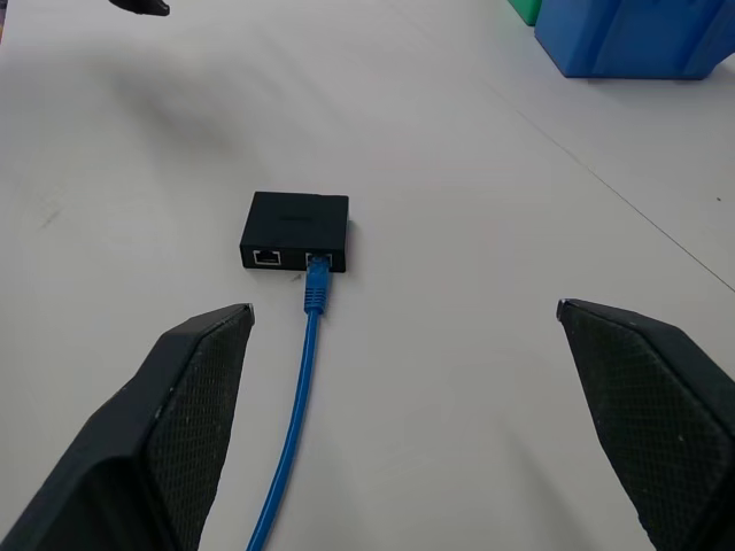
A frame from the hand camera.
Question: Pick the farther one: the surface at x=323, y=338 or the surface at x=705, y=40.
Answer: It would be the surface at x=705, y=40.

Question: What's the 3D distance the surface at x=341, y=229 to the surface at x=323, y=338?
Answer: Best guess: 59 mm.

Question: The surface at x=705, y=40 from the surface at x=427, y=374, distance?
Answer: Best guess: 415 mm.

Question: closest to cam between the surface at x=543, y=160 and the surface at x=341, y=229?
Answer: The surface at x=341, y=229 is nearer the lens.

Question: Estimate how far from the lens the surface at x=249, y=92 is.
Answer: Depth: 354 mm.

Question: hey which is further back, the surface at x=631, y=481 or the surface at x=427, y=374
Answer: The surface at x=427, y=374, by depth.

Question: How much is the distance from the surface at x=249, y=92 to the surface at x=631, y=481?
Answer: Straight line: 357 mm.

